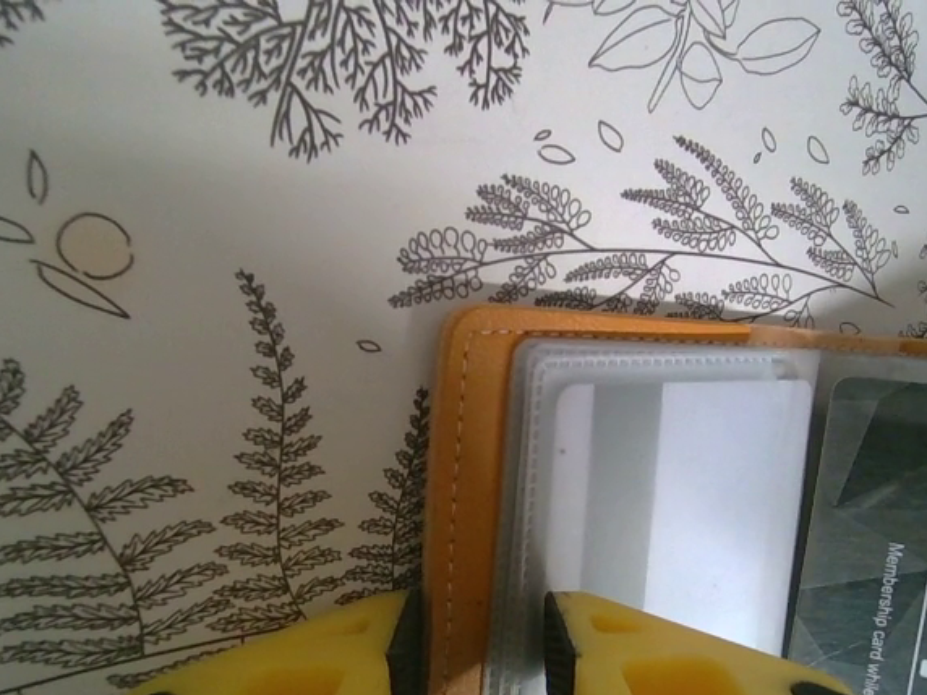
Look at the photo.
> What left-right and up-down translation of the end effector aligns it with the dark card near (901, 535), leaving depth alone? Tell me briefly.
7 cm to the right and 0 cm up, then it's aligned.
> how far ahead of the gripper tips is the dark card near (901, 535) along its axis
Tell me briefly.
2 cm.
